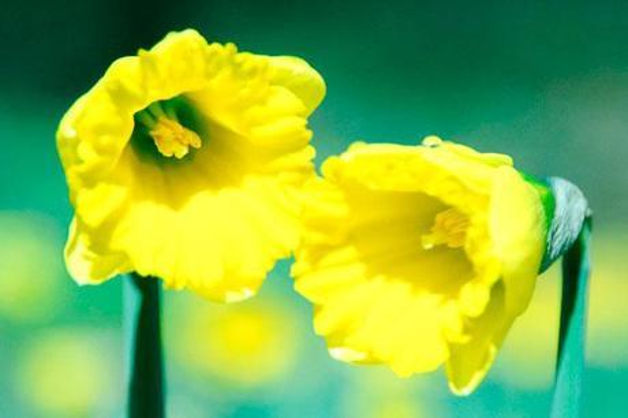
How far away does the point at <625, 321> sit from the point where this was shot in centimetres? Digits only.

39.0

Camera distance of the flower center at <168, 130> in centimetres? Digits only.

27.4

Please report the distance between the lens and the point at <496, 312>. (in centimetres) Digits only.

24.1

